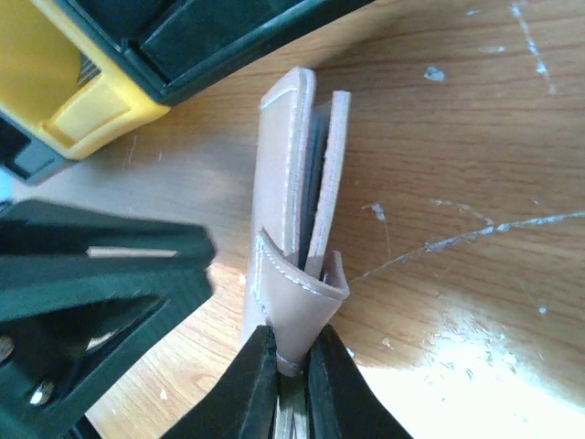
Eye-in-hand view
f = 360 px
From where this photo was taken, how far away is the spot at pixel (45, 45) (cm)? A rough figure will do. 22 cm
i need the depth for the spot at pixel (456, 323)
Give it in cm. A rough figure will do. 11 cm
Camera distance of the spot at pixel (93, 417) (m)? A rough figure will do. 0.33 m
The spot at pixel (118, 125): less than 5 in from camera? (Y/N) N
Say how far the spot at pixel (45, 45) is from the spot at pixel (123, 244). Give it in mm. 171 mm
